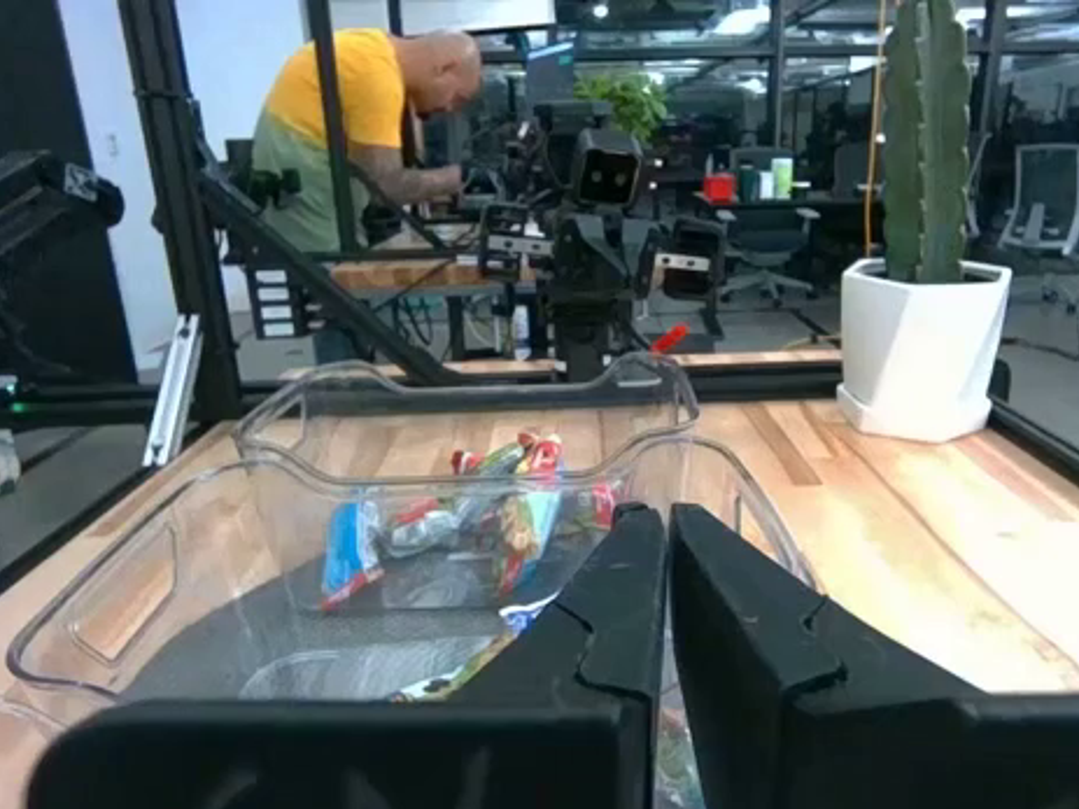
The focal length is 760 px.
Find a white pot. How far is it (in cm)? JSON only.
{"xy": [924, 329], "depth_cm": 61.6}
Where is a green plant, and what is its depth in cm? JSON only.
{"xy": [924, 162], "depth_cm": 60.6}
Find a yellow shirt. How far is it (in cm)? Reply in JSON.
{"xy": [369, 78], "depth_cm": 192.1}
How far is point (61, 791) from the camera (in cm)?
3.4
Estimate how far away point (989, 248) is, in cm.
496.5
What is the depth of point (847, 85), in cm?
458.9
